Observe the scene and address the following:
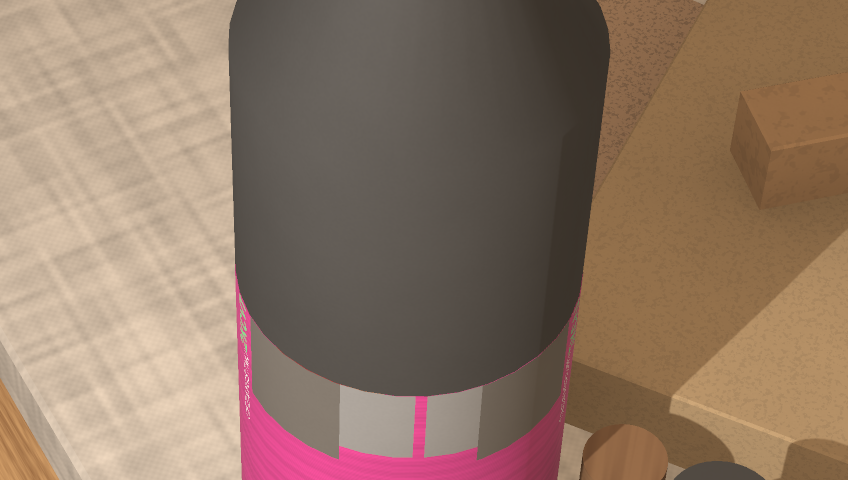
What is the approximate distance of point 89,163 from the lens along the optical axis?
0.87m

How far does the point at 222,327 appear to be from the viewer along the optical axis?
82.3 centimetres

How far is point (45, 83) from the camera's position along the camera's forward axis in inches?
35.22

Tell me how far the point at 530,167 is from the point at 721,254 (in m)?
0.20

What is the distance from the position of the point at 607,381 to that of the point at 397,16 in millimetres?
211

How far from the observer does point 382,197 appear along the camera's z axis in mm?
559

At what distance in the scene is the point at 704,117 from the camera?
2.587 ft

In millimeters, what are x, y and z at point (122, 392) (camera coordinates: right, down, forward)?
(-96, 49, 804)

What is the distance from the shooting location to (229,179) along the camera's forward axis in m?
0.87

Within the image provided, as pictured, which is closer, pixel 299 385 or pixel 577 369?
pixel 299 385

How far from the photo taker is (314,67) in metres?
0.55

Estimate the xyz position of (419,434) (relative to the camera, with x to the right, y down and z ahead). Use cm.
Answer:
(-0.1, 4.8, 62.2)

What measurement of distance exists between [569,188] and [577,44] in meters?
0.04

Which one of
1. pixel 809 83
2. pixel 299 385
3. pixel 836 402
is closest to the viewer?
pixel 299 385

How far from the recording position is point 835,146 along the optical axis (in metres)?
0.75

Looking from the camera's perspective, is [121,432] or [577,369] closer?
[577,369]

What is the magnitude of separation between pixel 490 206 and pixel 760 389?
18.0 centimetres

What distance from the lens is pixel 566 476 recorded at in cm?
78.8

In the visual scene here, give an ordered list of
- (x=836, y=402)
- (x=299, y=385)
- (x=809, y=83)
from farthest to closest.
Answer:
1. (x=809, y=83)
2. (x=836, y=402)
3. (x=299, y=385)

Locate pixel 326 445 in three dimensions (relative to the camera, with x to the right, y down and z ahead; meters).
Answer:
(-0.024, 0.051, 0.633)

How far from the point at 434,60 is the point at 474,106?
1.4cm

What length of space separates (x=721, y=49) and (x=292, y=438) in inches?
9.43
